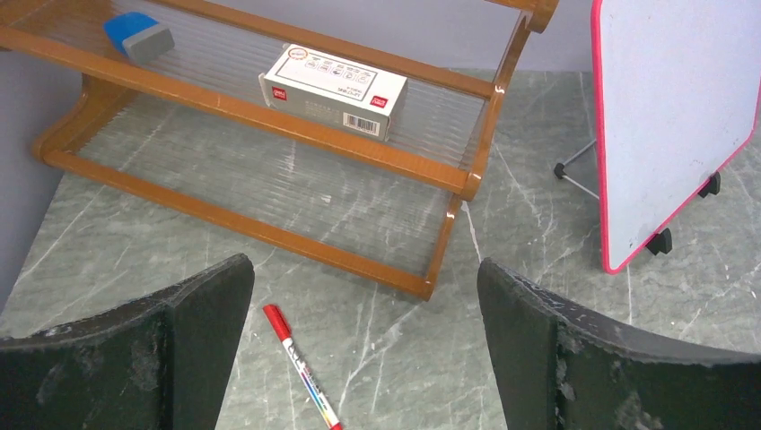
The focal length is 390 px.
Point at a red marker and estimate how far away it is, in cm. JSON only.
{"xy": [273, 313], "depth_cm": 39.7}
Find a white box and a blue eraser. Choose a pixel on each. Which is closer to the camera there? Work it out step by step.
White box: pixel (320, 87), depth ≈ 32.1 cm
Blue eraser: pixel (141, 38), depth ≈ 35.9 cm
Comparison: 32.1 < 35.9
Closer: white box
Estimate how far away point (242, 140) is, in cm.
52.9
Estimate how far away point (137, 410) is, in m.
0.08
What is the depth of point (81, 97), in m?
0.49
